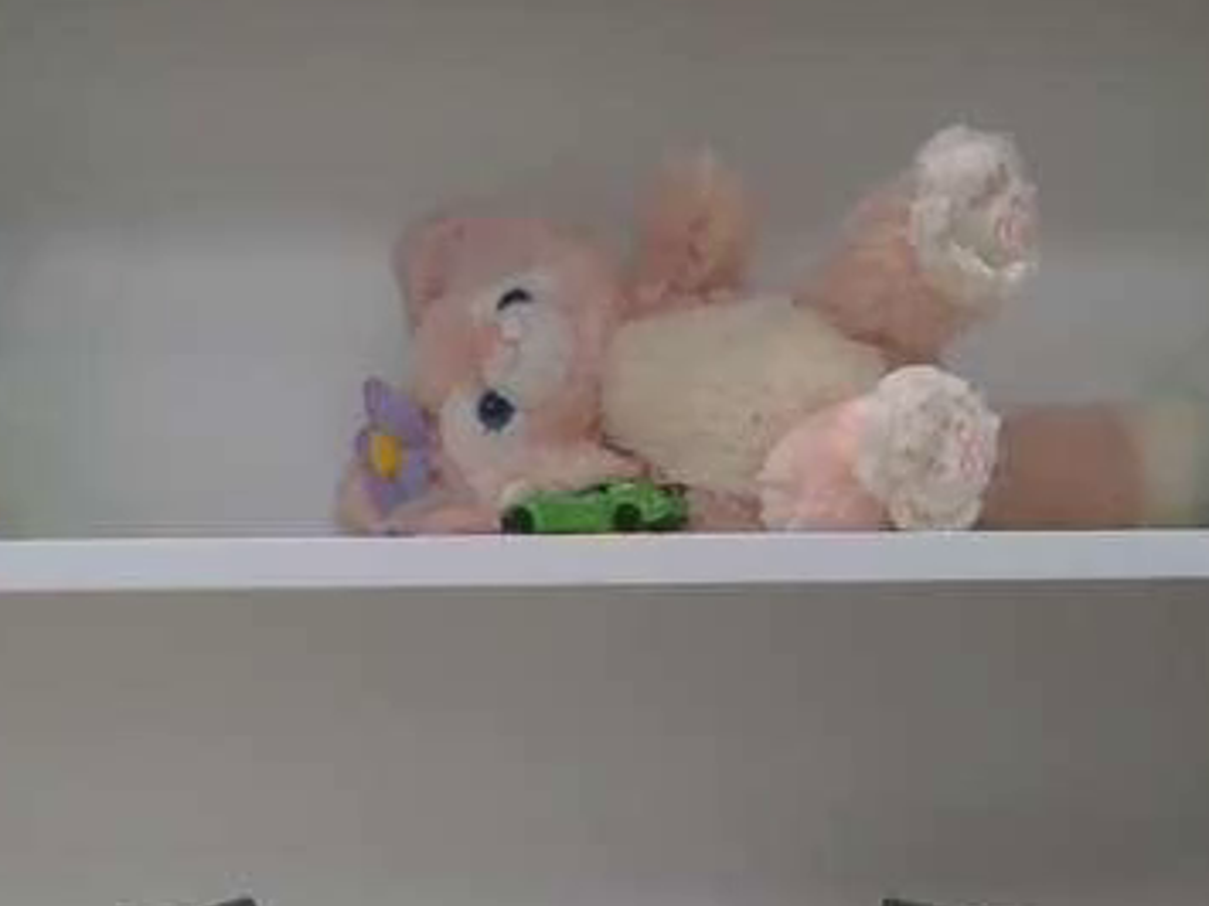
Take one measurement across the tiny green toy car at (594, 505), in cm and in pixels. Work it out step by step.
Physical size ≈ 7.4 cm
Edge pixels: (512, 505), (686, 505)
Size in pixels = 686 − 512 = 174 px
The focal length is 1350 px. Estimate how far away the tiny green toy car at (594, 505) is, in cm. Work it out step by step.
Distance from the camera = focal length × physical size / size in pixels = 1350 × 7.4 / 174 = 57.4 cm
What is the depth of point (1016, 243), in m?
0.545
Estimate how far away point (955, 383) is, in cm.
52.2
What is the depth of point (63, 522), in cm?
70.9
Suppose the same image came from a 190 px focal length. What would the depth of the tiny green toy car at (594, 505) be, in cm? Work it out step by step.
Distance from the camera = focal length × physical size / size in pixels = 190 × 7.4 / 174 = 8.1 cm
